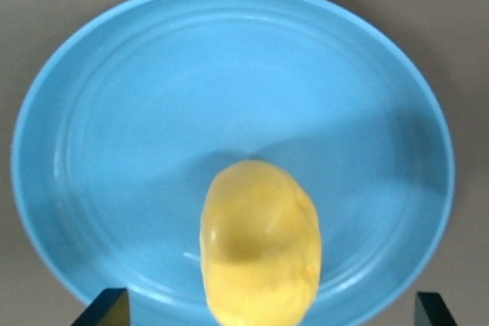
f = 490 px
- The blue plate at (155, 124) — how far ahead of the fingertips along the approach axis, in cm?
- Roughly 6.8 cm ahead of the tips.
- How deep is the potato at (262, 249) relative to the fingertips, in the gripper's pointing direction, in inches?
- Close to 1.3 in.
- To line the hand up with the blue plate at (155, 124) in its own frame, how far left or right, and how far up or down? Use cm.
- Shift 6.0 cm to the left and 5.3 cm up.
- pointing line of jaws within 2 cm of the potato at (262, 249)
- Yes
